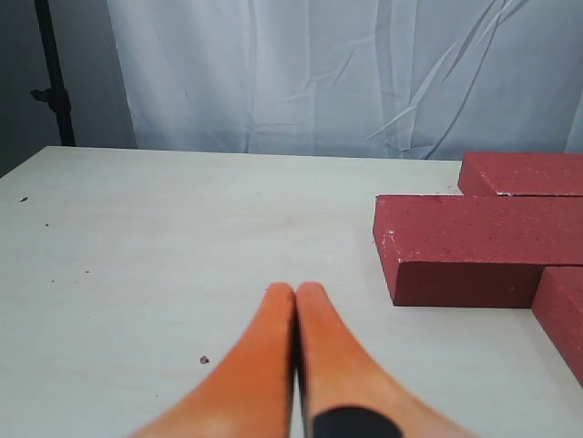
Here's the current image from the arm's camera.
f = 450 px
The forward offset of the brick at column 456, row 251 from the gripper's fingertips along the approach axis is 0.25 m.
To line up with the brick at column 456, row 251, the gripper must shift right.
